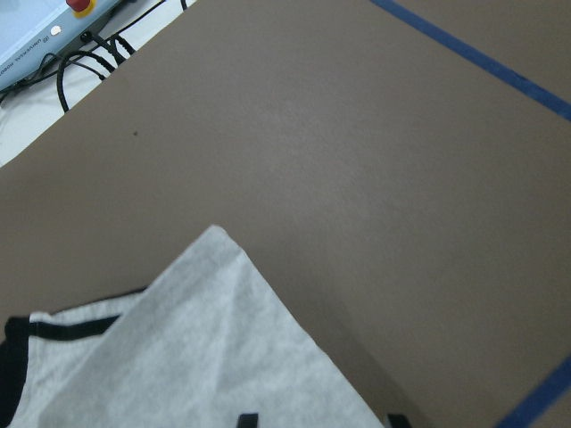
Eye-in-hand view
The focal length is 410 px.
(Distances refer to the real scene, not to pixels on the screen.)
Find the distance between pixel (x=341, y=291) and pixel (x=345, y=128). About 4.5 inches apart.
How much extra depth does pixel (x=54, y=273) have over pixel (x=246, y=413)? Roughly 3.2 inches farther from the camera.
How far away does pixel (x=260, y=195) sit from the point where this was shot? Pixel (x=260, y=195) sits about 11.4 inches away.
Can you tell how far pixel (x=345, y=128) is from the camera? Looks like 11.5 inches.
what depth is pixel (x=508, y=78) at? Close to 10.7 inches.
